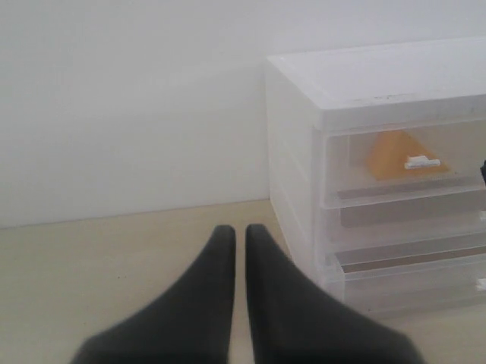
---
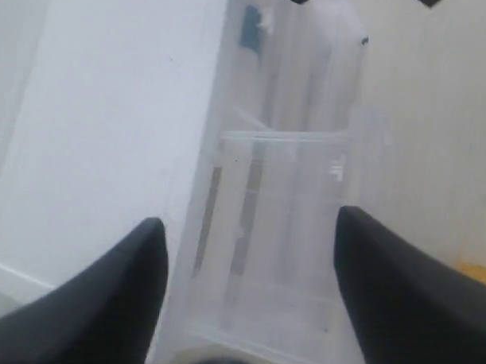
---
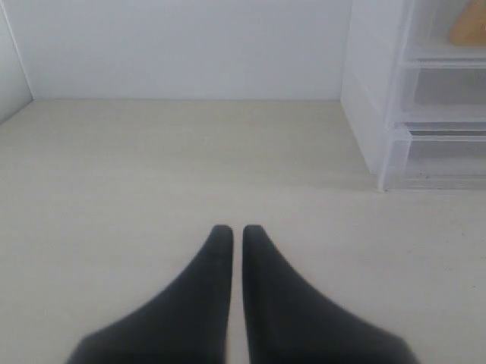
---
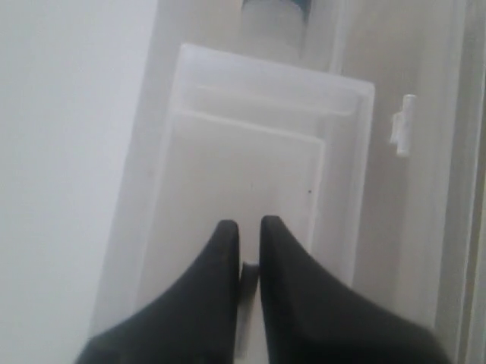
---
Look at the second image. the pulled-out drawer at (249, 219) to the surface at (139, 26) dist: 20.7 cm
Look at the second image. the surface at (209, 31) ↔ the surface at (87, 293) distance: 27.1 cm
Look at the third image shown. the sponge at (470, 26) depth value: 38.7 cm
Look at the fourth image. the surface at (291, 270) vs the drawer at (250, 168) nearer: the surface at (291, 270)
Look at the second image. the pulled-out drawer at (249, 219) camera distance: 36.8 cm
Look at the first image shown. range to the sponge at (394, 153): 37.1 cm
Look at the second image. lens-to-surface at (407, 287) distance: 7.7 cm
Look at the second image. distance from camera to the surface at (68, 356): 6.5 cm
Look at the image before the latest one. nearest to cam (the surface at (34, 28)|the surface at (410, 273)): the surface at (410, 273)
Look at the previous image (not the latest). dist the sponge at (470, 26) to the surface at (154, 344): 44.7 cm
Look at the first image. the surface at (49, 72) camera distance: 50.0 cm
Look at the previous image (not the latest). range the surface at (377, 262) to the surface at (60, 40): 61.5 cm
